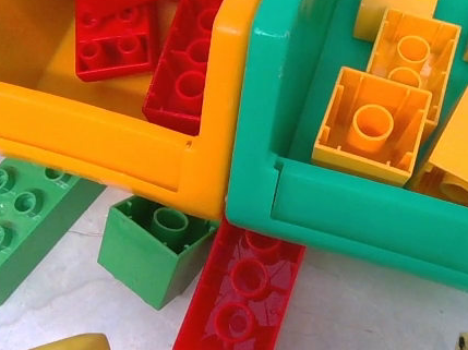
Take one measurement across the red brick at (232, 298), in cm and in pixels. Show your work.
Real size ~ 3.1 cm
Edge pixels: (198, 285), (283, 317)
Size in the image = sqrt((283 - 198)**2 + (317 - 285)**2) = 91 px
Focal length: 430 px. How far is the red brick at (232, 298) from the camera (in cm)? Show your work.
Depth = focal length * real size / size in the image = 430 * 3.1 / 91 = 14.6 cm
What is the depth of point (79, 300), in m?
0.170
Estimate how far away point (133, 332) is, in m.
0.165
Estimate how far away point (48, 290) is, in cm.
17.2
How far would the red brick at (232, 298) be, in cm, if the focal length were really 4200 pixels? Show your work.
Depth = focal length * real size / size in the image = 4200 * 3.1 / 91 = 143.1 cm
